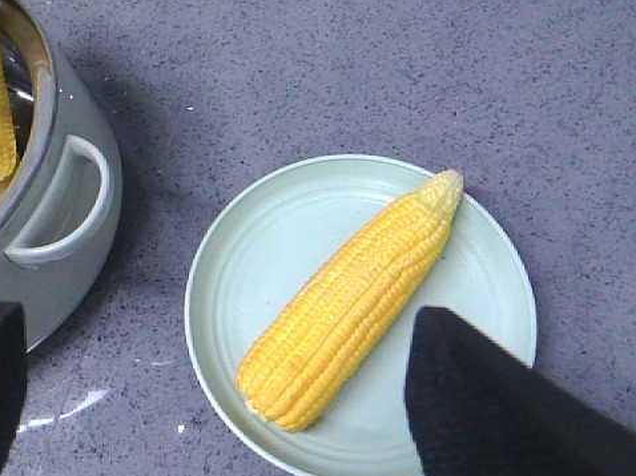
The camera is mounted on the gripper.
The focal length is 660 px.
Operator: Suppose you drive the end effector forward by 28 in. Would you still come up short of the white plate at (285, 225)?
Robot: no
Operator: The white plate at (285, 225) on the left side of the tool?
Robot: no
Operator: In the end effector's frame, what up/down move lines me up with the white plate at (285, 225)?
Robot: down: 4.1 in
